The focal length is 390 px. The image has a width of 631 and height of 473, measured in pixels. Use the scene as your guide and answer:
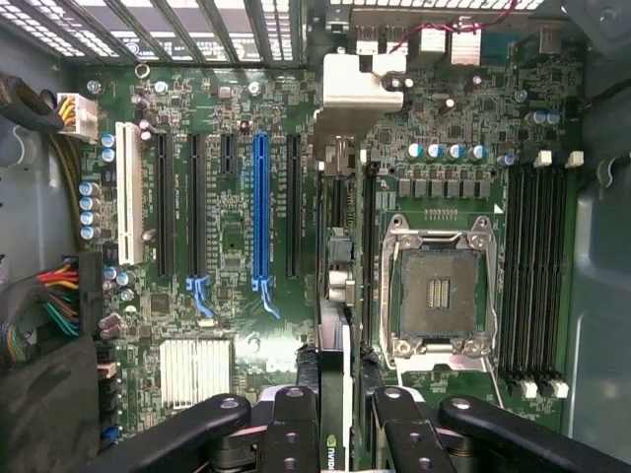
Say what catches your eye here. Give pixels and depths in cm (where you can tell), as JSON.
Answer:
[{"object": "motherboard", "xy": [229, 236], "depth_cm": 24.9}, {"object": "gpu", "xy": [335, 340]}, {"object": "CPU socket", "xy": [439, 291], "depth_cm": 25.5}]

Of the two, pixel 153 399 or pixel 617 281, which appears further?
pixel 153 399

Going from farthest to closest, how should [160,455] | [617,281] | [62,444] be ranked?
[617,281] → [62,444] → [160,455]

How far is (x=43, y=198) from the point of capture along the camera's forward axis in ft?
0.72

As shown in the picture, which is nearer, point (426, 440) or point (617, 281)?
point (426, 440)

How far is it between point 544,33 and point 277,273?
213mm

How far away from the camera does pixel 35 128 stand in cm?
19.0

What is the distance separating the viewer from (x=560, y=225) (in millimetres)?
250

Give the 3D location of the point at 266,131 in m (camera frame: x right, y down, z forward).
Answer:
(-0.030, -0.069, 0.245)

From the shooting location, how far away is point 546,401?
26.4 centimetres

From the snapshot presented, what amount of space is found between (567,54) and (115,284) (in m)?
0.32

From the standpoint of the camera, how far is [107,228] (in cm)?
24.6

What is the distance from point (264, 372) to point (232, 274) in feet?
0.23

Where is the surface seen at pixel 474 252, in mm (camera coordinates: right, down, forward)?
(104, 8, 251)

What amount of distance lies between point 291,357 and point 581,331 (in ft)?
0.62

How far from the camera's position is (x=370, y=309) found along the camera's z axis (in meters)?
0.25

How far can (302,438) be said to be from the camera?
0.08 meters

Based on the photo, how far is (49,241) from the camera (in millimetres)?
225
